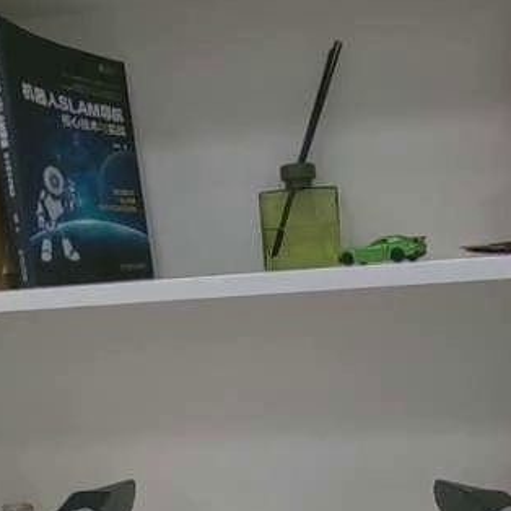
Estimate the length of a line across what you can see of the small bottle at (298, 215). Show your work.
Real size ~ 8.6 cm
Edges: (261, 217), (338, 213)
Size in pixels = sqrt((338 - 261)**2 + (217 - 213)**2) = 77 px
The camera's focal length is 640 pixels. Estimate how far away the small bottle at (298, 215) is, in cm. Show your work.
Depth = focal length * real size / size in pixels = 640 * 8.6 / 77 = 71.5 cm
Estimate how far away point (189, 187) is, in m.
0.769
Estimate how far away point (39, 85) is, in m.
0.640
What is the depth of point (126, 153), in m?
0.745
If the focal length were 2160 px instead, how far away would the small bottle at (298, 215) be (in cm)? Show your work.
Depth = focal length * real size / size in pixels = 2160 * 8.6 / 77 = 241.2 cm
